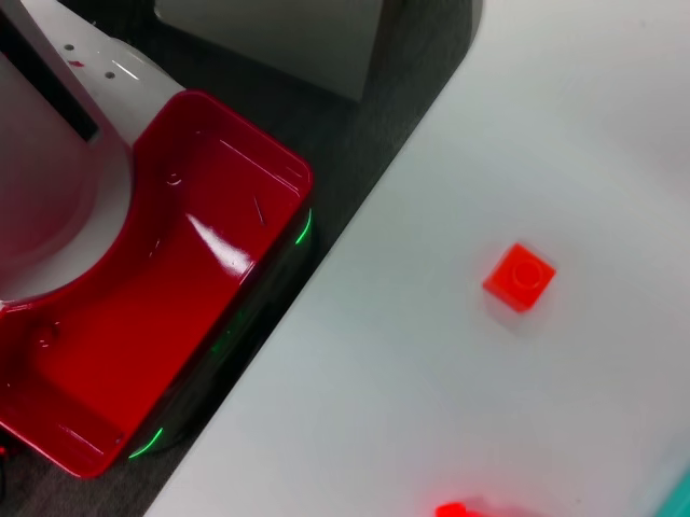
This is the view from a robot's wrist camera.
Question: Given the red shell and the red square block, return the one closer to the camera.
Answer: The red square block.

